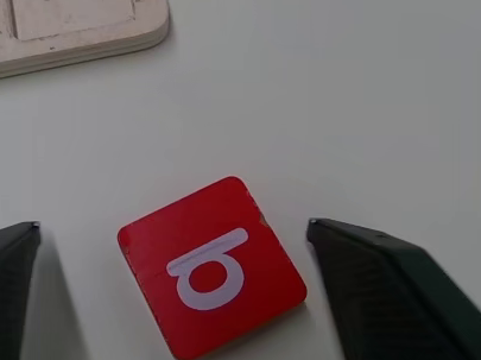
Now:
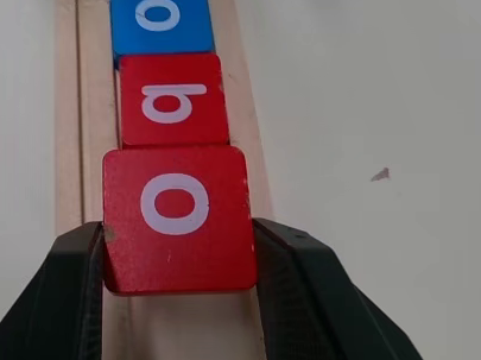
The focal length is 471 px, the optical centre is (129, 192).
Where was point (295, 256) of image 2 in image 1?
on the gripper
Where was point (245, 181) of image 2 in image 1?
moved
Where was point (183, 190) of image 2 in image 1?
moved
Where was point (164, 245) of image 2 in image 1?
moved
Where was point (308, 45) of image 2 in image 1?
out of view
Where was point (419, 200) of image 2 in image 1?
out of view
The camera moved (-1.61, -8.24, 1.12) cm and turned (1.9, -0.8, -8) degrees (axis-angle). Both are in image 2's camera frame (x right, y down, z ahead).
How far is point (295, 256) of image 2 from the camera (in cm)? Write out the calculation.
Same point in image 1: it moves with the camera, so can't triangulate
Estimated depth ≈ 7.7 cm
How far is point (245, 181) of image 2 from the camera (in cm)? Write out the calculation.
Same point in image 1: it moved, so can't triangulate
Estimated depth ≈ 10.0 cm
